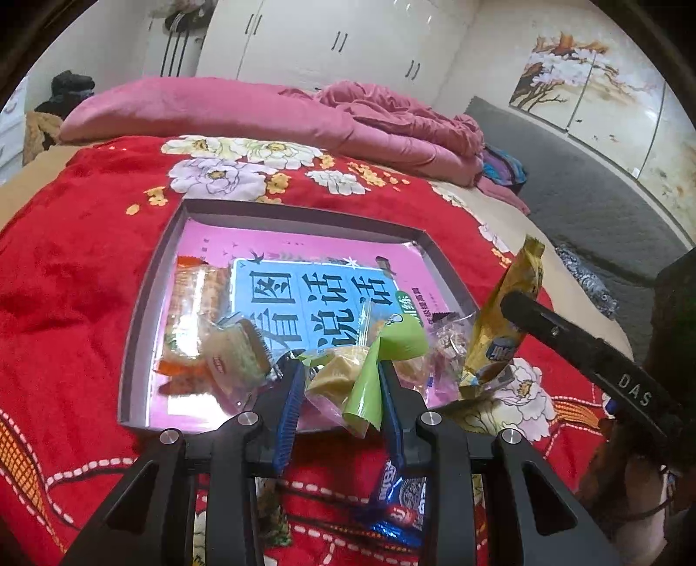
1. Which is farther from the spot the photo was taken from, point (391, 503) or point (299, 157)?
Point (299, 157)
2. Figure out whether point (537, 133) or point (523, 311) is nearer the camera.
Point (523, 311)
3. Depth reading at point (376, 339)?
About 12.0 centimetres
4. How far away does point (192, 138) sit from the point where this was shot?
About 38.8 centimetres
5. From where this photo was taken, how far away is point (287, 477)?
About 13.2 centimetres
